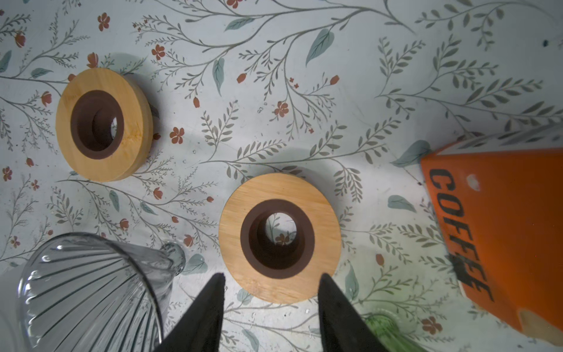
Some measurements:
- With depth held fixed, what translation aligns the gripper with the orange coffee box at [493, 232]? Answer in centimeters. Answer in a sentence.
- To face the orange coffee box at [493, 232] head-on, the hand should translate 12.9 cm to the right and 0.7 cm up.
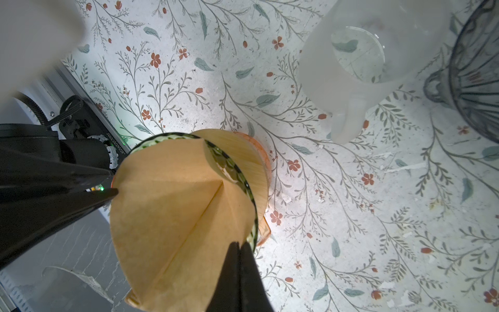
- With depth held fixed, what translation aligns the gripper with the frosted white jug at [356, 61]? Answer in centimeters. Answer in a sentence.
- To face the frosted white jug at [356, 61] head-on, the hand should translate 13.7 cm to the right and 8.4 cm up.
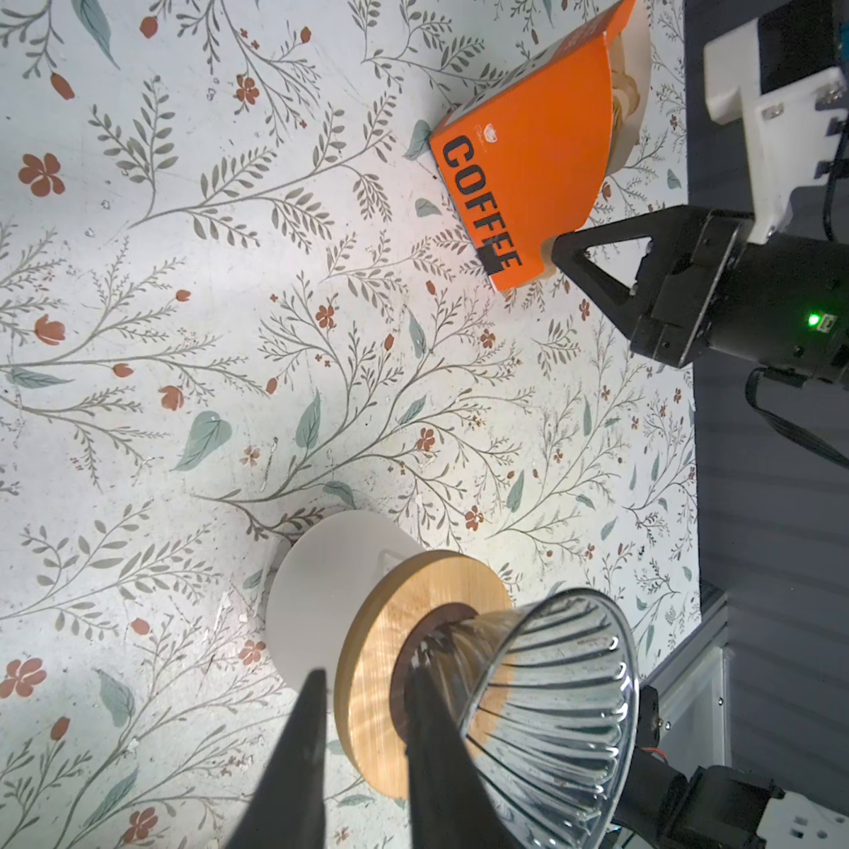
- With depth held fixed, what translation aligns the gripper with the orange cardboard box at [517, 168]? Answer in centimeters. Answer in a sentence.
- To face the orange cardboard box at [517, 168] head-on, the hand should translate 9.4 cm to the right and 8.8 cm up.
